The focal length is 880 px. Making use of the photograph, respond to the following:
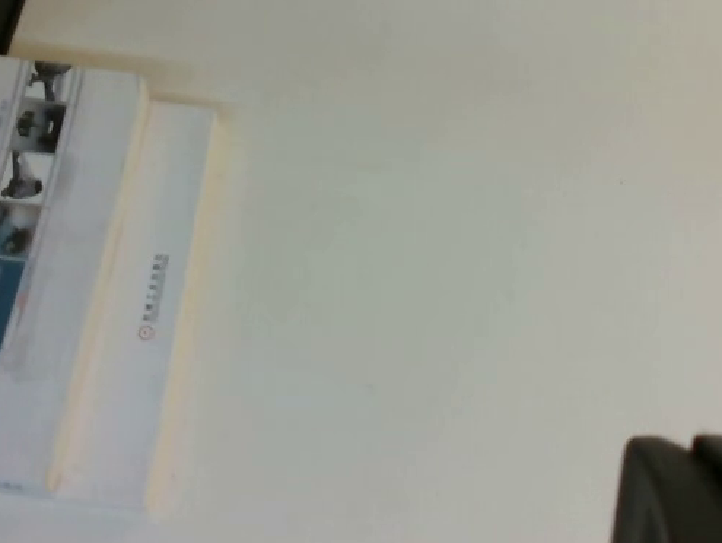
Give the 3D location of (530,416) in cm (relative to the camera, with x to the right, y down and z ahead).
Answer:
(7.4, 6.3, 39.0)

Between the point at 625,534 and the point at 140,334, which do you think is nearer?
the point at 625,534

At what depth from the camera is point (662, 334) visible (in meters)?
0.405

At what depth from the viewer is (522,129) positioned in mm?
437

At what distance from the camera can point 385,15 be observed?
0.455 meters

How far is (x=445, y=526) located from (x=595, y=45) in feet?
0.818

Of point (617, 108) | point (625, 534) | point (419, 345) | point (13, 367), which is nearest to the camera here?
point (625, 534)

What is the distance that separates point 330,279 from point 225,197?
6.5 cm

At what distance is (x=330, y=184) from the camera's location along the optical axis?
1.386 feet

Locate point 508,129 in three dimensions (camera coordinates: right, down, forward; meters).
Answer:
(0.072, -0.070, 0.436)

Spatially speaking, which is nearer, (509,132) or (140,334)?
(140,334)

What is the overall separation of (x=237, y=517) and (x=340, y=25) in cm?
24.6

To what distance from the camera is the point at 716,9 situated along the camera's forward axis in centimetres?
46.4

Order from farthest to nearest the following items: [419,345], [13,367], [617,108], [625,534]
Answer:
[617,108] > [419,345] > [13,367] > [625,534]

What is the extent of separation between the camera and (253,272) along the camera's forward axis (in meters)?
0.406

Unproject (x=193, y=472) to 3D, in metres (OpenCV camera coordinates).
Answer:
(-0.071, 0.085, 0.375)

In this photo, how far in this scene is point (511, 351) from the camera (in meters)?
0.399

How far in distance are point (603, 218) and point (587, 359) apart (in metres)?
0.070

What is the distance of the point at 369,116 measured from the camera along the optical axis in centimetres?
43.5

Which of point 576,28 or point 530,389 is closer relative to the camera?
point 530,389

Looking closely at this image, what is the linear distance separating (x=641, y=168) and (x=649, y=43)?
71 millimetres

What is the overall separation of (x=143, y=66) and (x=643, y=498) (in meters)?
0.383

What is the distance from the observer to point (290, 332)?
397mm
